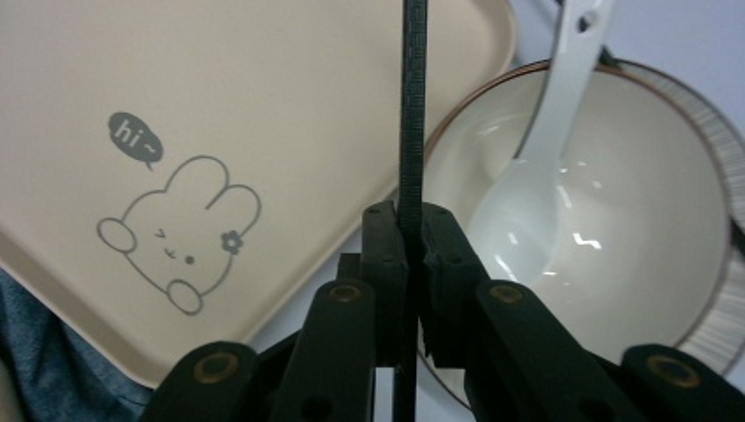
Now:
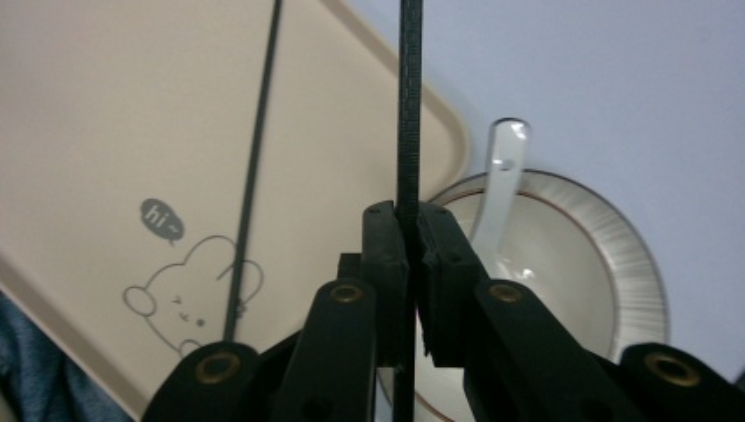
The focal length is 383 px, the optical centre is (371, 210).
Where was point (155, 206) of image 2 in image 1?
[126, 122]
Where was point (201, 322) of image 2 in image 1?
[190, 260]
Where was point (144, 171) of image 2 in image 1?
[110, 78]
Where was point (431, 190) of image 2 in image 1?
[466, 90]
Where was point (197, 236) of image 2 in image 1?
[179, 157]
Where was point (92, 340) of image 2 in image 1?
[66, 281]
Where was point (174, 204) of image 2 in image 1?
[149, 119]
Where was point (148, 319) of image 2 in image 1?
[128, 256]
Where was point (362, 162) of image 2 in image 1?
[378, 60]
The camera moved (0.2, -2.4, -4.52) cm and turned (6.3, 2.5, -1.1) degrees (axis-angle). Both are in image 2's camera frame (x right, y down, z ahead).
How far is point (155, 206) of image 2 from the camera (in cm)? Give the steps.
In image 1: (126, 122)
Lens distortion: small
Corrected for the turn = (126, 122) rotated by (-6.3, -2.5, 1.1) degrees = (108, 159)
Shift in x = 108 − 155 = -47 px
Pixels from centre = 108 − 371 = -263 px
Depth = (focal length × move right − pixels from centre × move ahead) / shift = (383 × 0.2 − (-263) × (-4.52)) / (-47) = (76.6 − 1188.76) / (-47) = -1112.16 / (-47) = 23.7 cm
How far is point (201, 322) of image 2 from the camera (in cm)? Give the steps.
In image 1: (190, 260)
Lens distortion: small
Corrected for the turn = (190, 260) rotated by (-6.3, -2.5, 1.1) degrees = (164, 301)
Shift in x = 164 − 201 = -37 px
Pixels from centre = 164 − 371 = -207 px
Depth = (focal length × move right − pixels from centre × move ahead) / shift = (383 × 0.2 − (-207) × (-4.52)) / (-37) = (76.6 − 935.64) / (-37) = -859.04 / (-37) = 23.2 cm
